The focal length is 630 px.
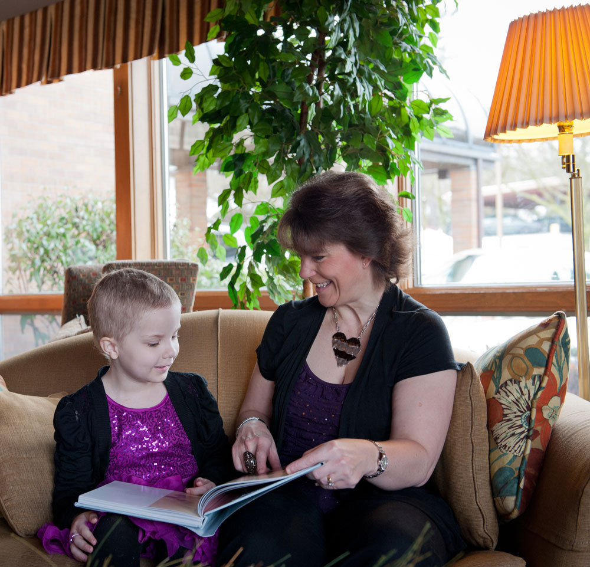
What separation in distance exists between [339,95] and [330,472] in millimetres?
1278

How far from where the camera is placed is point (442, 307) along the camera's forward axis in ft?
8.78

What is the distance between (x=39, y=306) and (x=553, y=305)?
3.15m

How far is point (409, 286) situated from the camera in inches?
110

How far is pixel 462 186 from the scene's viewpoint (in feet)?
8.99

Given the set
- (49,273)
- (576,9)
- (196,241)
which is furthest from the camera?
(49,273)

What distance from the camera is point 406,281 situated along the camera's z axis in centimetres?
276

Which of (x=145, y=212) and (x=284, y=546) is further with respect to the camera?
(x=145, y=212)

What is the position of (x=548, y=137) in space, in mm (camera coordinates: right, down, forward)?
(743, -429, 1854)

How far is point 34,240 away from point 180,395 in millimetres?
3180

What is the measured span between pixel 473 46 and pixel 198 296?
71.8 inches

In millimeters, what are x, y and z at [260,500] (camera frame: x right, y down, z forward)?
(-73, 457, 1332)

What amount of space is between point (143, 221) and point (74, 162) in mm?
877

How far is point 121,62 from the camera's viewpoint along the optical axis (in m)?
3.43

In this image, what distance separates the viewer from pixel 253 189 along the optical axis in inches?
86.6

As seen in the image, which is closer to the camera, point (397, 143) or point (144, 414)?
point (144, 414)

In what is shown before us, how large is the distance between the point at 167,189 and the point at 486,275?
76.0 inches

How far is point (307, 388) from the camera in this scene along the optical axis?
154 centimetres

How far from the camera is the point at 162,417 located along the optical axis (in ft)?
4.97

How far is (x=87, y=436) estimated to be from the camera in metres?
1.43

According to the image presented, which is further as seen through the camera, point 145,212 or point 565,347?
point 145,212

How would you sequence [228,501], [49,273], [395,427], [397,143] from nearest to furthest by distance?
[228,501], [395,427], [397,143], [49,273]

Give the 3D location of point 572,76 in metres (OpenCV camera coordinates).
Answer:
(0.70, -0.52, 1.60)
